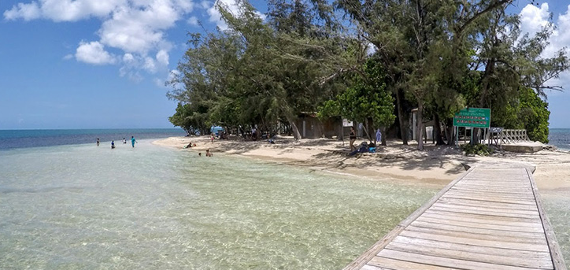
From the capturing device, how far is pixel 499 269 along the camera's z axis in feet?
14.0

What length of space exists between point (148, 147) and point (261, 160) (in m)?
21.6

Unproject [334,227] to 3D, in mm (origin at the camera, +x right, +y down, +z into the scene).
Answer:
(1247, 2311, 9314)

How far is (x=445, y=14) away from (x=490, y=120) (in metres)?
6.53

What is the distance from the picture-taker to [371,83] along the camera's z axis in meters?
23.6

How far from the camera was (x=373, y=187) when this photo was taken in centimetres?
1462

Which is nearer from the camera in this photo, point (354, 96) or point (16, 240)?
point (16, 240)

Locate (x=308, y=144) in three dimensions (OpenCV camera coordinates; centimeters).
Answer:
(194, 77, 3104)

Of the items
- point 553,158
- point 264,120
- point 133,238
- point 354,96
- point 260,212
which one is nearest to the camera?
point 133,238

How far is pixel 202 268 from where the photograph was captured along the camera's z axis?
7.03m

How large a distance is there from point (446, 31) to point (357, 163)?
28.1 ft

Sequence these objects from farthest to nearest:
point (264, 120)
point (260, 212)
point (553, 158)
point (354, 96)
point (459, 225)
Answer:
point (264, 120) → point (354, 96) → point (553, 158) → point (260, 212) → point (459, 225)

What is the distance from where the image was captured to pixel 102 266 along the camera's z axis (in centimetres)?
725

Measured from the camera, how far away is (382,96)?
74.5 ft

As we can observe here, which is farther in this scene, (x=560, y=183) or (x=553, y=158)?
(x=553, y=158)

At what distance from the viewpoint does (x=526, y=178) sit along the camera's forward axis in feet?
36.1

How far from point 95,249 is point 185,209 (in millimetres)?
3493

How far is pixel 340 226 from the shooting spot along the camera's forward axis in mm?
9437

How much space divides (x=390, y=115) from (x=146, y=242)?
17.0 metres

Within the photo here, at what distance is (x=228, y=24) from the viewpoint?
3284cm

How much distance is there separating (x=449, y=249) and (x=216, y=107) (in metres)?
36.0

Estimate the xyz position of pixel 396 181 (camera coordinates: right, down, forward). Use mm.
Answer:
(4724, 1962, 15775)

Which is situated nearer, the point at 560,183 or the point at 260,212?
the point at 260,212
